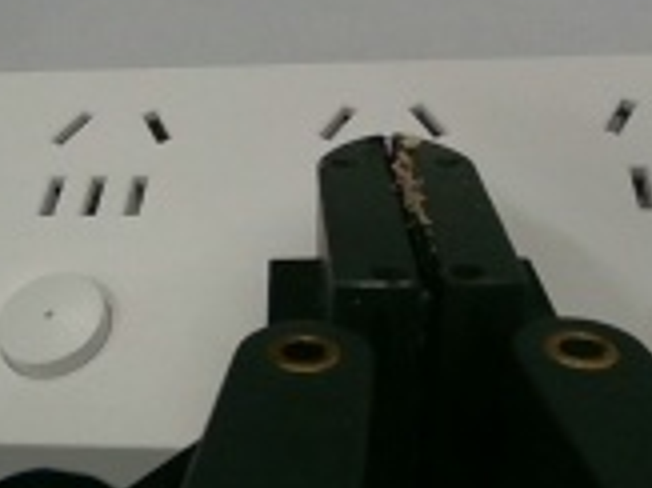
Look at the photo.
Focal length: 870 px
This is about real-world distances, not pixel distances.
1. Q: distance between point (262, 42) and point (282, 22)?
The direct distance between point (262, 42) and point (282, 22) works out to 0.8 cm.
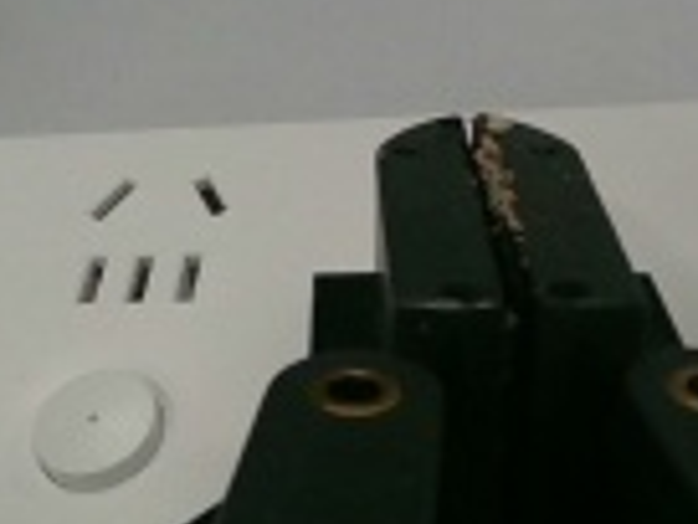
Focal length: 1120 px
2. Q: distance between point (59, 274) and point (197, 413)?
The direct distance between point (59, 274) and point (197, 413) works out to 3.0 cm.
